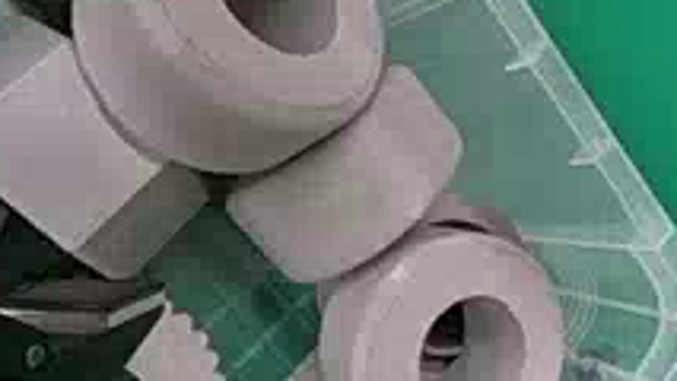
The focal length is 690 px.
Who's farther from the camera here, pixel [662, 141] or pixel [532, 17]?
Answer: Comparing how far pixel [662, 141] and pixel [532, 17] are from the camera, the farther is pixel [662, 141].
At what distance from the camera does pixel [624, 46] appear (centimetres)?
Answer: Pixel [624, 46] sits 43.7 centimetres from the camera.
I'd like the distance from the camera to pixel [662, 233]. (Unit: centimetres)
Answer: In camera coordinates, pixel [662, 233] has a depth of 26.5 centimetres.
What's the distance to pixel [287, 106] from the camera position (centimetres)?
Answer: The camera sees pixel [287, 106] at a depth of 22.5 centimetres.
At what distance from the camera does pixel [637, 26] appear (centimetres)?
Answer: Pixel [637, 26] is at a depth of 44.0 centimetres.
